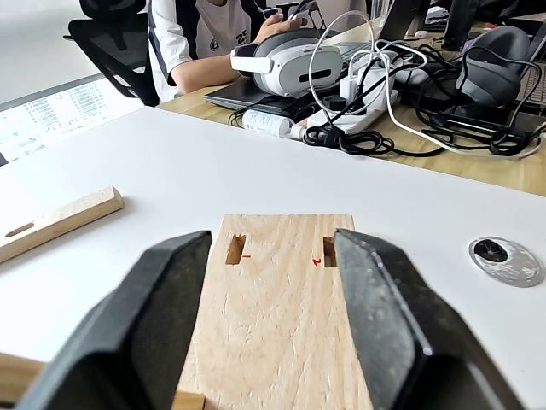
[request] What's the camera-distance offset of pixel (224, 137) beyond the seat board near (281, 316)?
a. 10.8 in
b. 29.5 in
c. 6.6 in
d. 17.9 in
[reply] a. 10.8 in
[request] Pixel (527, 342) further away than pixel (286, 62)?
a. Yes
b. No
[reply] b. No
[request] Which one is closer up, pixel (81, 257) or pixel (198, 41)?
a. pixel (81, 257)
b. pixel (198, 41)
[reply] a. pixel (81, 257)
[request] How far do you reckon pixel (81, 257) is from the seat board near (281, 316)?
a. 15.4 in
b. 3.4 in
c. 5.7 in
d. 9.3 in
[reply] d. 9.3 in
[request] How far off is pixel (503, 206) from whoever took this picture?
a. 17.9 in
b. 10.0 in
[reply] b. 10.0 in
[request] I'm checking: pixel (264, 195) further than 7 in from the camera?
a. No
b. Yes
[reply] b. Yes
